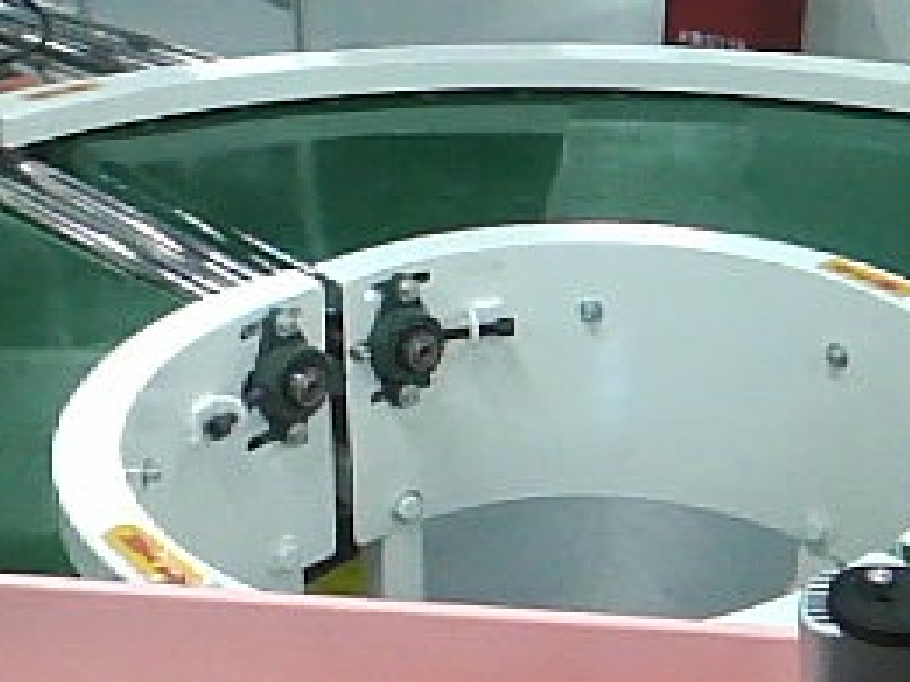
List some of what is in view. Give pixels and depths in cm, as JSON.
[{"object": "white inner conveyor ring", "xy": [610, 410], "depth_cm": 140.3}]
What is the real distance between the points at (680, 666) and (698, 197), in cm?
109.7
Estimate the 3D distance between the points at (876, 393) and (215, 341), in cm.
48.1
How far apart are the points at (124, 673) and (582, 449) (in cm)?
94.5
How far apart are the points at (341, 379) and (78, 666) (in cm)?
82.1
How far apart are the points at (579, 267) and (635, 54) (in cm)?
52.9
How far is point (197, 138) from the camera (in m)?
1.753
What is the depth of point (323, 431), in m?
1.330
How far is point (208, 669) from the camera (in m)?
0.496
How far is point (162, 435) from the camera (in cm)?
114.3
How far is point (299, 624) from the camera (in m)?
0.490
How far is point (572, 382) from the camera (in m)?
1.396
